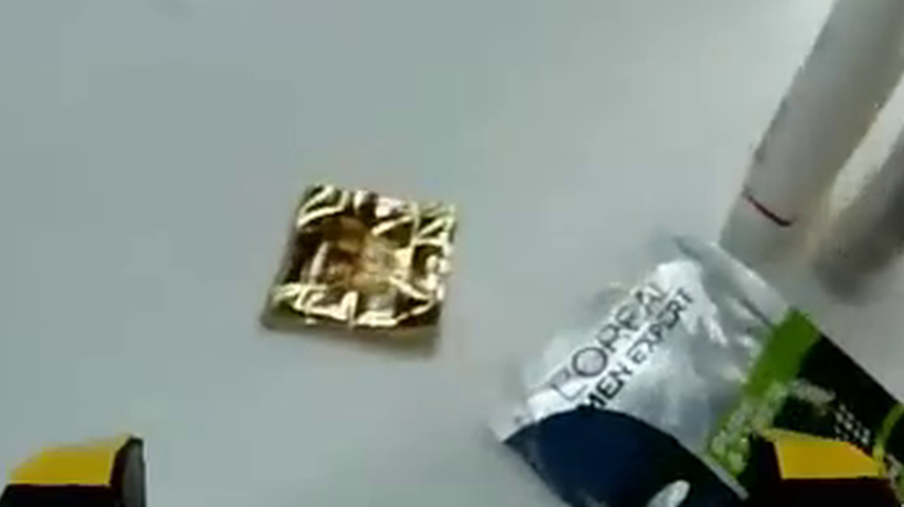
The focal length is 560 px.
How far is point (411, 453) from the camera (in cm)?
16.1
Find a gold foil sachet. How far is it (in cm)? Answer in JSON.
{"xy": [367, 262], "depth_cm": 20.3}
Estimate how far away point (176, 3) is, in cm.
32.7
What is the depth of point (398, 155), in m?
0.24
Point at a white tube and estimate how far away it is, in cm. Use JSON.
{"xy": [860, 53], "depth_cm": 11.6}
